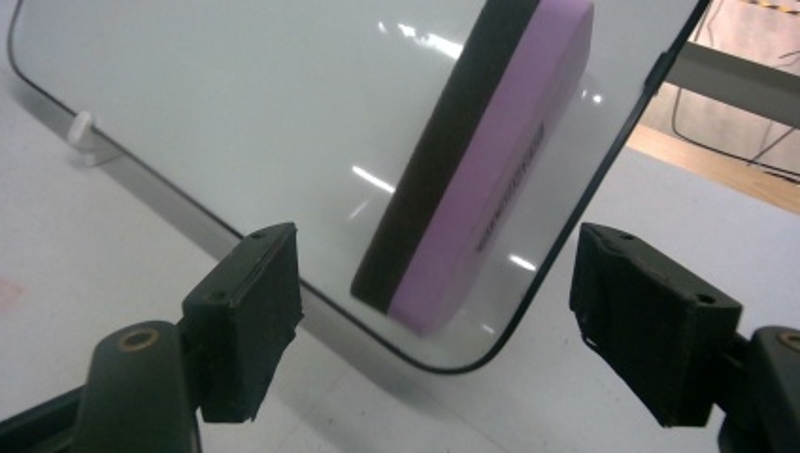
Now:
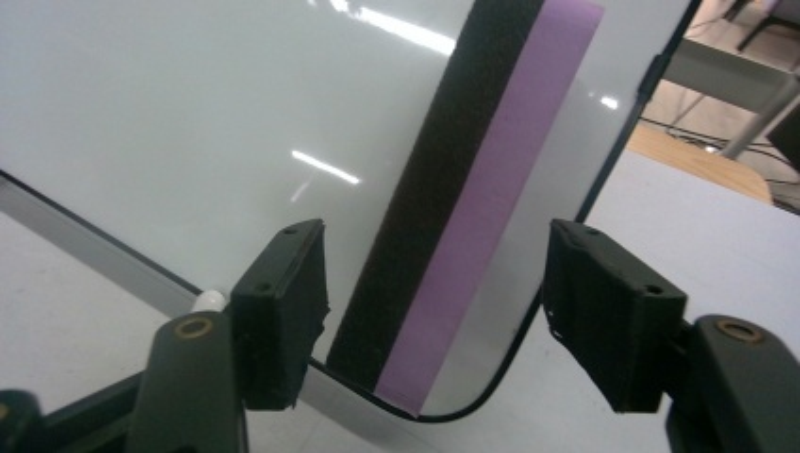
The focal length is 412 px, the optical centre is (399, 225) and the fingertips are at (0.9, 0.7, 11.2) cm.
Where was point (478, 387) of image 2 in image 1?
[484, 346]
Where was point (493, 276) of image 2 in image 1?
[495, 262]
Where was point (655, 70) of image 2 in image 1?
[661, 66]
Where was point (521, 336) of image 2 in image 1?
[522, 312]
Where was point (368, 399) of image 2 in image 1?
[391, 350]
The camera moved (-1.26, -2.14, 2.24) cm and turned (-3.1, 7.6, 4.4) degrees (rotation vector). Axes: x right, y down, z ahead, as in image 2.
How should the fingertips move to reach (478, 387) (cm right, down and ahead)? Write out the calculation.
Same point in image 1: (484, 346)
Lens distortion: small
Without the rotation = (484, 346) rotated by (3.1, -7.6, -4.4) degrees = (435, 315)
Shift in y = 315 - 387 = -72 px
Pixels from centre = 315 - 225 = 90 px
Depth = (focal length × move down - pixels from centre × move ahead) / shift = (412 × (-2.14) - 90 × 2.24) / (-72) = (-881.68 - 201.6) / (-72) = -1083.28 / (-72) = 15.0 cm
Right of the camera = (x - centre x) × depth / focal length = (478 - 399) × 15.0 / 412 = 2.9 cm
Down from the camera = (y - centre y) × depth / focal length = (387 - 225) × 15.0 / 412 = 5.9 cm
From the fingertips = (right, down, depth) - fingertips = (2.9, 5.9, 15.0) - (0.9, 0.7, 11.2) = (2.0, 5.2, 3.8) cm
Would the fingertips close on that exact spot? no
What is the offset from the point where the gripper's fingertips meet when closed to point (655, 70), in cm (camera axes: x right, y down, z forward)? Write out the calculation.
Same point in image 1: (661, 66)
Lens distortion: small
Without the rotation = (661, 66) rotated by (3.1, -7.6, -4.4) degrees = (582, 35)
Shift in x = 582 - 655 = -73 px
Pixels from centre = 582 - 399 = 183 px
Depth = (focal length × move right - pixels from centre × move ahead) / shift = (412 × (-1.26) - 183 × 2.24) / (-73) = (-519.12 - 409.92) / (-73) = -929.04 / (-73) = 12.7 cm
Right of the camera = (x - centre x) × depth / focal length = (655 - 399) × 12.7 / 412 = 7.9 cm
Down from the camera = (y - centre y) × depth / focal length = (70 - 225) × 12.7 / 412 = -4.8 cm
From the fingertips = (right, down, depth) - fingertips = (7.9, -4.8, 12.7) - (0.9, 0.7, 11.2) = (7.0, -5.5, 1.5) cm
Would the fingertips close on that exact spot? no
